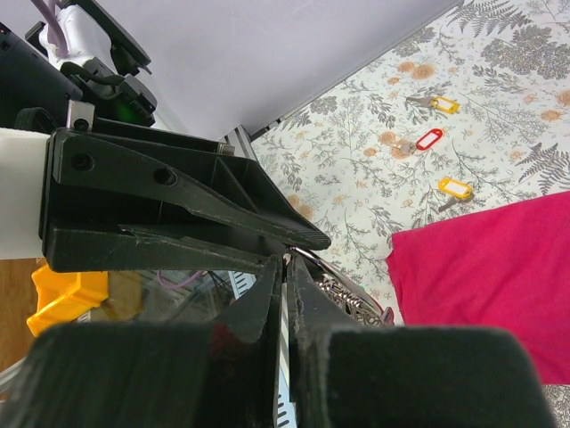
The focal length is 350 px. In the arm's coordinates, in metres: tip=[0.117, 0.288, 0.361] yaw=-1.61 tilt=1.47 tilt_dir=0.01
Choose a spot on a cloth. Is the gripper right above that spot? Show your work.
Cloth: at (484, 267)
Spot straight below the gripper: (419, 380)
Gap right in the image ≈ 0.104 m
Gap up in the image ≈ 0.116 m
Image right, in the arm's axes = (cos(yaw), sin(yaw)) = (cos(-1.61), sin(-1.61)) = (-0.039, -0.999)
Image up, in the arm's axes = (-sin(yaw), cos(yaw)) = (0.999, -0.039)
Move = gap right * image right + gap up * image up = 0.104 * (-0.039, -0.999) + 0.116 * (0.999, -0.039) = (0.112, -0.108) m
New position = tip + move = (0.117, 0.288) + (0.112, -0.108) = (0.229, 0.180) m
Length of the move = sqrt(0.112^2 + (-0.108)^2) = 0.156 m
Lined up (within 0.02 m)? 0.156 >= 0.02, so no
